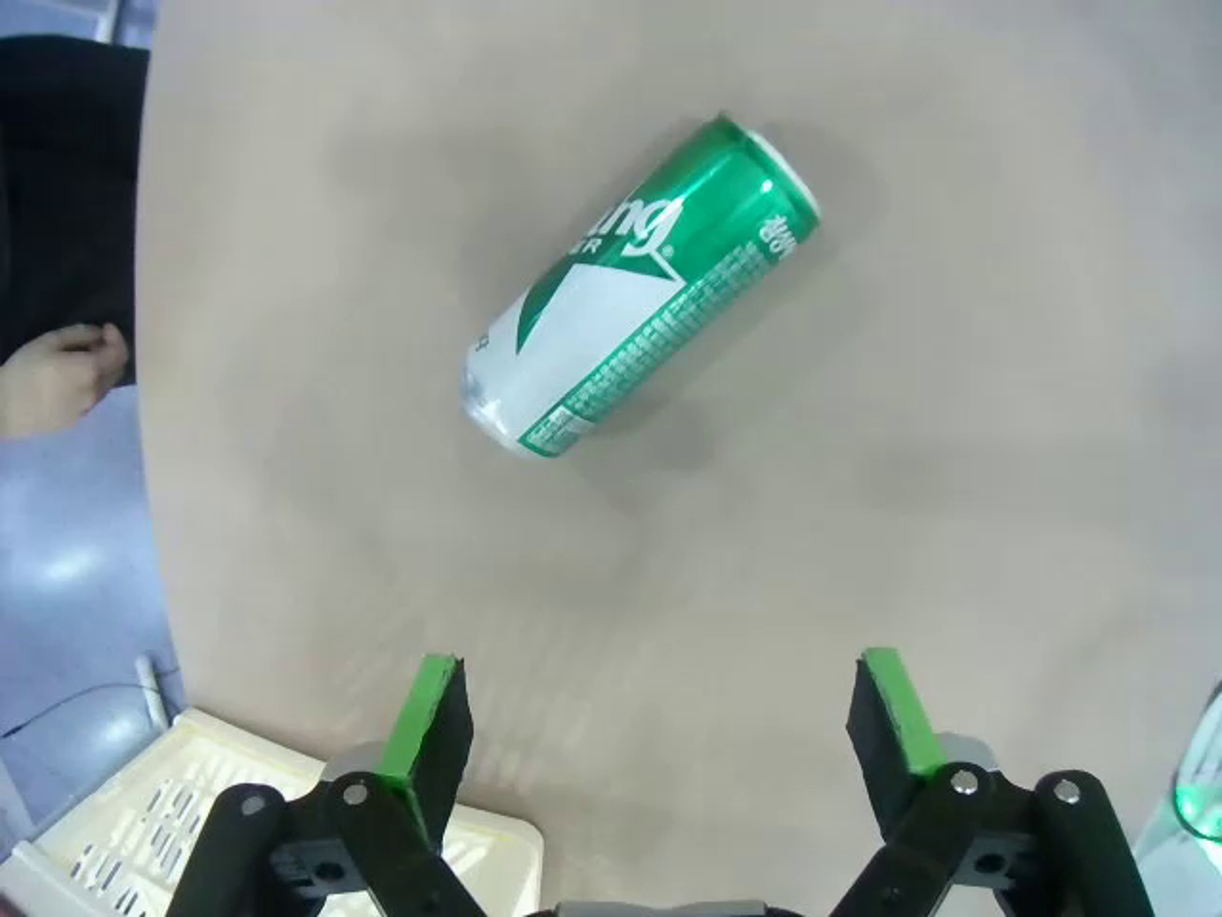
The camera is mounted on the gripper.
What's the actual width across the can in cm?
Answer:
4.9
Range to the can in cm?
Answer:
20.2
